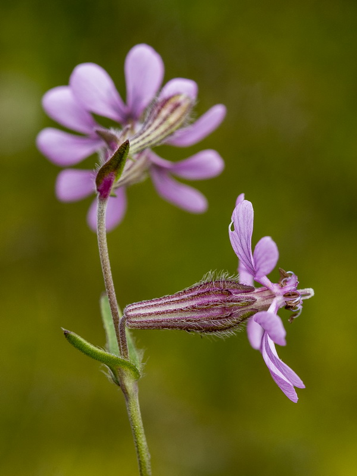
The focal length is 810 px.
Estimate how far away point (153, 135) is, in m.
0.092
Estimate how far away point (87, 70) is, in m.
0.094
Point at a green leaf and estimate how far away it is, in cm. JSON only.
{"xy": [100, 354], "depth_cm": 7.6}
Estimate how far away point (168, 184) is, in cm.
11.1
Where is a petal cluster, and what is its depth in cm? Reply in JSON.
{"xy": [282, 294], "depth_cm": 8.2}
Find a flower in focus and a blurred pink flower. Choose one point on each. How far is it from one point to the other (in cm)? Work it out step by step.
Flower in focus: pixel (234, 301), depth ~ 8.1 cm
Blurred pink flower: pixel (130, 122), depth ~ 10.5 cm
Gap across the image ~ 2.4 cm
Depth gap = 10.5 - 8.1 = 2.4 cm
Distance = sqrt(gap across the image**2 + depth gap**2) = sqrt(2.4**2 + 2.4**2) = 3.4 cm
